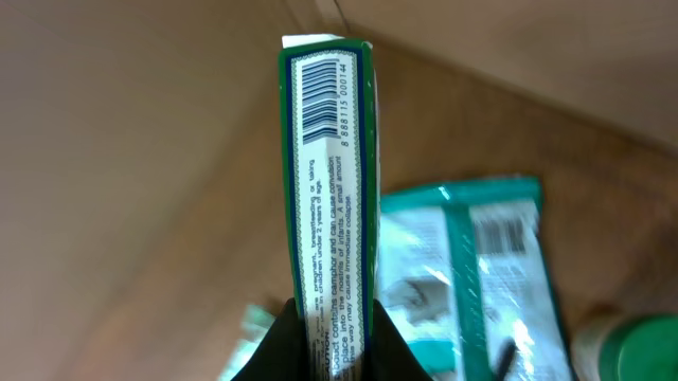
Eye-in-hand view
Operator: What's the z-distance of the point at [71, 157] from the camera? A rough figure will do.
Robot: roughly 29cm
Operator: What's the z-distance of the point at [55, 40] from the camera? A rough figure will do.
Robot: roughly 24cm
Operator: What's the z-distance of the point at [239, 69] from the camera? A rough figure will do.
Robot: roughly 37cm
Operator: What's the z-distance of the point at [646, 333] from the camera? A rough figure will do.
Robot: roughly 18cm
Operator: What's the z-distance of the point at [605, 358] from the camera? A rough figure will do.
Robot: roughly 19cm
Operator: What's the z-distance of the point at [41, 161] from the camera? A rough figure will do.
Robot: roughly 27cm
